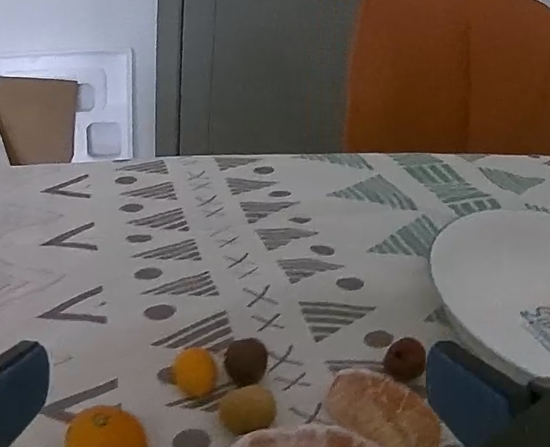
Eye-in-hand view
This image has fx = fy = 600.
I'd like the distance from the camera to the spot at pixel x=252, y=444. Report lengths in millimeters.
Somewhere near 266 millimeters.
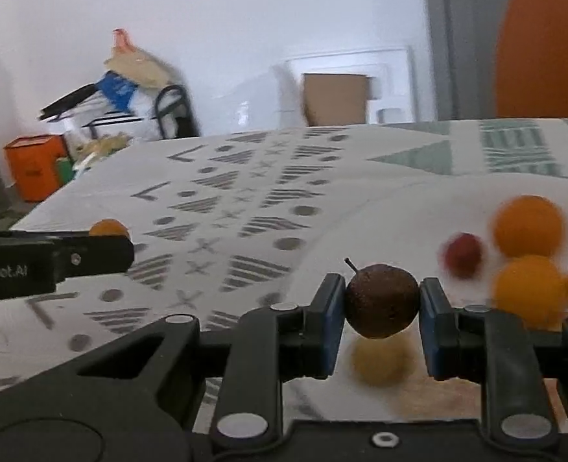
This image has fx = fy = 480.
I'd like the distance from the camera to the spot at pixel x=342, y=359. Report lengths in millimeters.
Somewhere near 220 millimeters.
